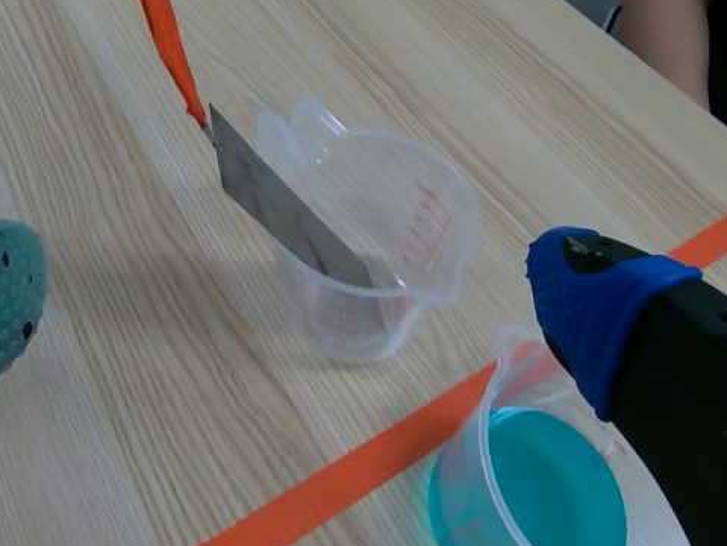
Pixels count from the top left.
Which one is farther, camera-wise: the point at (374, 404) or the point at (482, 287)?
=> the point at (482, 287)
I'm wondering how far the point at (482, 287) is from the point at (209, 260).
=> 15.8 centimetres
What's nearer the camera in this picture, the point at (620, 392) or the point at (711, 150)?
=> the point at (620, 392)
How far away from the viewer does the point at (456, 369) sit?
=> 32.1 centimetres
Distance of the point at (261, 466) from the lens?
=> 27.9 centimetres
